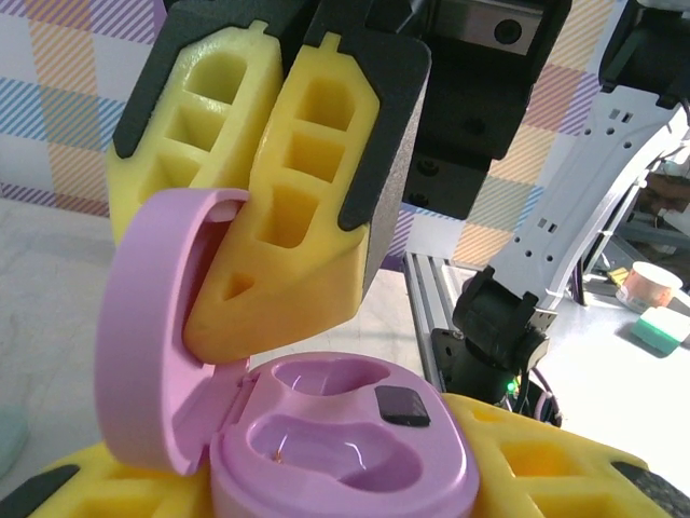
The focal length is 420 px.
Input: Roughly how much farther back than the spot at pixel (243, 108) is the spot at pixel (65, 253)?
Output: My estimate is 47.9 cm.
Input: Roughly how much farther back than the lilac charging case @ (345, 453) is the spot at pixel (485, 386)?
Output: My estimate is 37.5 cm.
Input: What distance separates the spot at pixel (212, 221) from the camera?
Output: The spot at pixel (212, 221) sits about 7.2 cm away.
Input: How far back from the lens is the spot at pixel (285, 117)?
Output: I'd say 8.0 cm.
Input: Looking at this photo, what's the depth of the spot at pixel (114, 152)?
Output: Looks like 8.4 cm.
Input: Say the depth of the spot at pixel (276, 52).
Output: The camera is 8.5 cm from the spot at pixel (276, 52).
